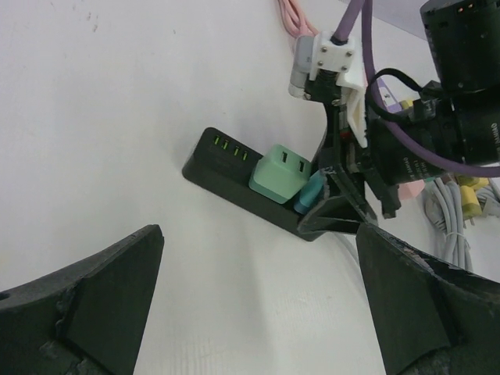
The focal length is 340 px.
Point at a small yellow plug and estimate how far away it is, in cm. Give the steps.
Position in the image: (471, 207)
Endpoints: (467, 186), (473, 217)
Apparent size = √((473 − 467)² + (217 − 186)²) = 32 px
True size ≈ 4.8 cm
Distance = focal length × true size ÷ apparent size = 340 × 4.8 ÷ 32 = 51.0 cm
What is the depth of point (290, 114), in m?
0.44
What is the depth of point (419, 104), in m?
0.25
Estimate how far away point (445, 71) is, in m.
0.21
